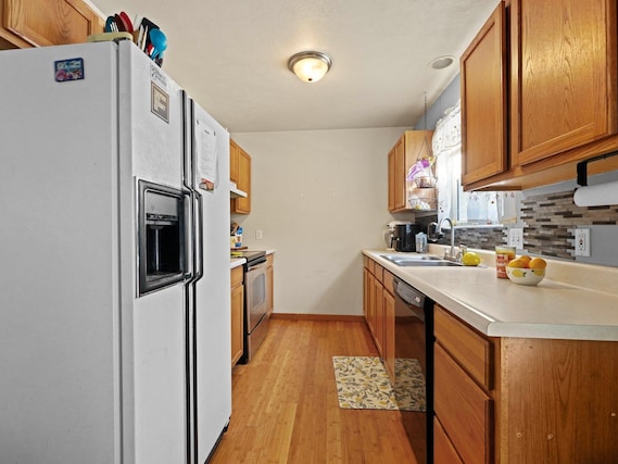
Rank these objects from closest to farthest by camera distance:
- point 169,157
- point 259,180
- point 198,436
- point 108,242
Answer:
1. point 108,242
2. point 169,157
3. point 198,436
4. point 259,180

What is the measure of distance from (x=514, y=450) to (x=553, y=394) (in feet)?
0.55

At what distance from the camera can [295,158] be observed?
403 centimetres

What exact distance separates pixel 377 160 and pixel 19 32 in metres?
3.45

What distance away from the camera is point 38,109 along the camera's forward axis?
37.6 inches

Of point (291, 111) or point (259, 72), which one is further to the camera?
point (291, 111)

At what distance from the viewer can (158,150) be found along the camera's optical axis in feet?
3.48

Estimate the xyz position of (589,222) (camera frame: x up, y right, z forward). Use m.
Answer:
(0.04, 1.12, 1.28)

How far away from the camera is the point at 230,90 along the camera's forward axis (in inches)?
113

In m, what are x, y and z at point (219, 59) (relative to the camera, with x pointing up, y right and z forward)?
(1.31, -0.68, 2.33)

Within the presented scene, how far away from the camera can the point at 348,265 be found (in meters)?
3.98

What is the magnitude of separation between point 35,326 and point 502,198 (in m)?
2.32

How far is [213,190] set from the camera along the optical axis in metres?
1.57

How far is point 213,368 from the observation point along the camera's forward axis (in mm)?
1541

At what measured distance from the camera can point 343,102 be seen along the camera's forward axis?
317 centimetres

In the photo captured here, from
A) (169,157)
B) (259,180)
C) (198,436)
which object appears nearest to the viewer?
(169,157)

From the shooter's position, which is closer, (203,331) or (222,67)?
(203,331)

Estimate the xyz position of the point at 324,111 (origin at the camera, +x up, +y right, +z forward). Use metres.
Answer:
(1.31, 0.16, 3.39)

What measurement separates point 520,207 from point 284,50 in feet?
6.04

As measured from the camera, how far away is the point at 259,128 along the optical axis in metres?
3.96

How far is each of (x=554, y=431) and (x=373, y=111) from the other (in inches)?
126

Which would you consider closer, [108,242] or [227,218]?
[108,242]

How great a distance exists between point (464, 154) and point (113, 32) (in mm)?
1698
